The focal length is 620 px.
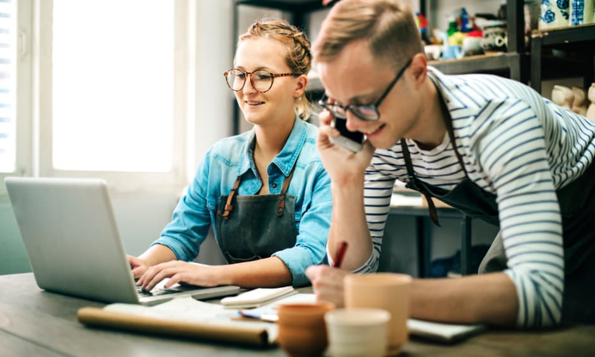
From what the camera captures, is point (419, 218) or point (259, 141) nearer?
point (259, 141)

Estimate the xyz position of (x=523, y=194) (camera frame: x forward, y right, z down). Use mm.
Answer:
(957, 349, 25)

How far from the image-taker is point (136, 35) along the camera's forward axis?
334cm

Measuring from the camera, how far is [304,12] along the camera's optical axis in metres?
3.78

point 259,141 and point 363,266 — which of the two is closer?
point 363,266

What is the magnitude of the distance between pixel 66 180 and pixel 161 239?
58 centimetres

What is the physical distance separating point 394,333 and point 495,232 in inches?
89.5

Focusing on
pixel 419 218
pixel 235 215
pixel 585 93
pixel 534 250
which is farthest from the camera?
pixel 419 218

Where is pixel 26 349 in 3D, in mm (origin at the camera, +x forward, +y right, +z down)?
(871, -379, 239)

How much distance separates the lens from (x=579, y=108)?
225 centimetres

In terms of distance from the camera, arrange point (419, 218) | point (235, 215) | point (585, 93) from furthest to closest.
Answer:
point (419, 218) > point (585, 93) > point (235, 215)

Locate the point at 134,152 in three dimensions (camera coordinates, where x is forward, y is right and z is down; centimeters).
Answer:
(333, -87, -14)

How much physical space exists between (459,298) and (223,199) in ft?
2.95

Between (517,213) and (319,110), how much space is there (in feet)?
8.01

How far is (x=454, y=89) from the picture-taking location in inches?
44.3

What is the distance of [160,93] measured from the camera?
3.45 m

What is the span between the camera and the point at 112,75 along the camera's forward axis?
10.6ft

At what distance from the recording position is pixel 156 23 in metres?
3.42

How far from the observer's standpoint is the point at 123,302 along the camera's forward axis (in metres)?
1.11

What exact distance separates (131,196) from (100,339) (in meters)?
2.42

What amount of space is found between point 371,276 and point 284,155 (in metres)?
0.83

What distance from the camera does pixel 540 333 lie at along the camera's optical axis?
2.93ft

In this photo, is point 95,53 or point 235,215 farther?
point 95,53
